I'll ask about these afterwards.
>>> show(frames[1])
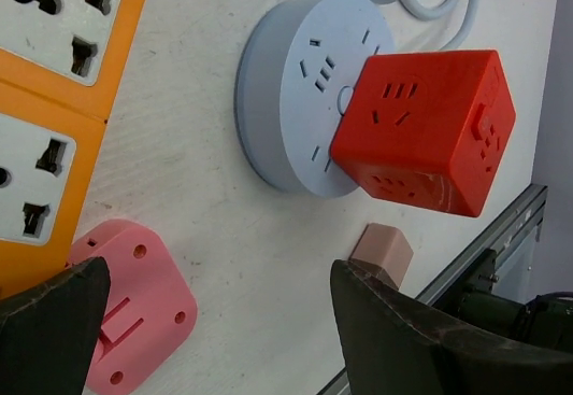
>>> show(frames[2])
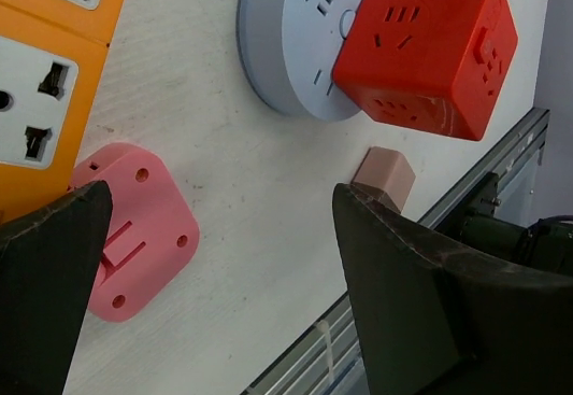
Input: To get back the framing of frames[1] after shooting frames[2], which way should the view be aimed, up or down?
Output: up
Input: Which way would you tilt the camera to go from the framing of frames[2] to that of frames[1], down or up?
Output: up
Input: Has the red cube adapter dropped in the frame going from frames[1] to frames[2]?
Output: no
